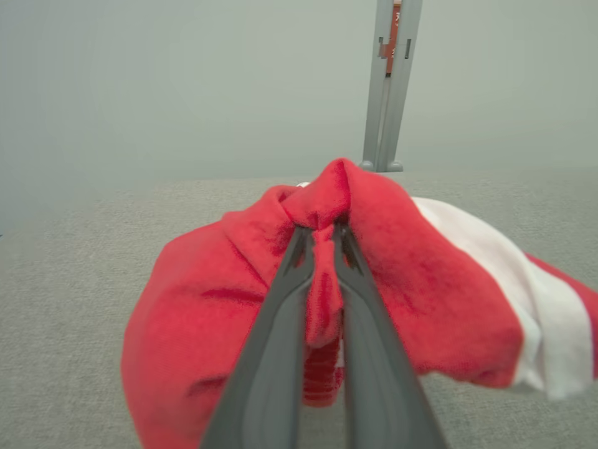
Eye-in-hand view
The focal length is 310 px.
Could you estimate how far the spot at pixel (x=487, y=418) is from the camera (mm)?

170 mm

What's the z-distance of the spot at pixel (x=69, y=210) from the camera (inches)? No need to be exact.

15 in

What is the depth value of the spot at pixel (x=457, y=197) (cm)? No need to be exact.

35 cm

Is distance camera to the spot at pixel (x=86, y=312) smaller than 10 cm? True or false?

False

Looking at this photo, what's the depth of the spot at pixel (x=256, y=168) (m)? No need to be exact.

0.72 m

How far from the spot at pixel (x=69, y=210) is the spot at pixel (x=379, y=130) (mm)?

579 mm

